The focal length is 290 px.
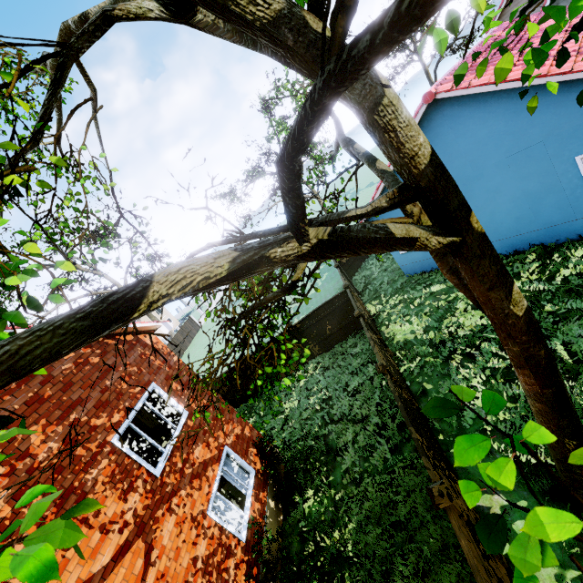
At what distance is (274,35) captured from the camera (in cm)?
231

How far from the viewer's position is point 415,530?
21.7 ft

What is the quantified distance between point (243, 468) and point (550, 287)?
11.2 meters

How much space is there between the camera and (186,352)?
37.2 metres

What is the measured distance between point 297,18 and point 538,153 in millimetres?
10644

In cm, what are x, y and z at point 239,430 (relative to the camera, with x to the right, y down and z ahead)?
(-179, 475, 997)

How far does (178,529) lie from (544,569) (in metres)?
7.00

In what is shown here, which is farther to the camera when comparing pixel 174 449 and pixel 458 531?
pixel 174 449

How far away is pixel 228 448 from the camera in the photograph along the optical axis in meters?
9.02

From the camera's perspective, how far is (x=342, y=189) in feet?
23.1

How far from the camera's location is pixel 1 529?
14.3ft

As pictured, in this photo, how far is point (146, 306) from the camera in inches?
61.1

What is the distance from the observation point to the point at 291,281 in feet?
10.1

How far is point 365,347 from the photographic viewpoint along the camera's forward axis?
43.0ft

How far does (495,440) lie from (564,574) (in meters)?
2.49

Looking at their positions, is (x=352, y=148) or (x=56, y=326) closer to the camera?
(x=56, y=326)

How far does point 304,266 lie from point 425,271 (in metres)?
13.3

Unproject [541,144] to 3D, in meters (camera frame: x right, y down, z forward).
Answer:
(7.72, -4.54, 9.00)

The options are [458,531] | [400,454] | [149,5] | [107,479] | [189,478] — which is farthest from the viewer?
[400,454]

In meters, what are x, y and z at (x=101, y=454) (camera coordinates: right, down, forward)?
(-3.96, 3.39, 6.07)

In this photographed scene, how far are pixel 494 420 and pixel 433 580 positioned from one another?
3.64 metres

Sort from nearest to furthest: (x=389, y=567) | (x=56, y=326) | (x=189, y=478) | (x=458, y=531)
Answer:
1. (x=56, y=326)
2. (x=458, y=531)
3. (x=389, y=567)
4. (x=189, y=478)

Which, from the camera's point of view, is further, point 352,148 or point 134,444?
point 134,444
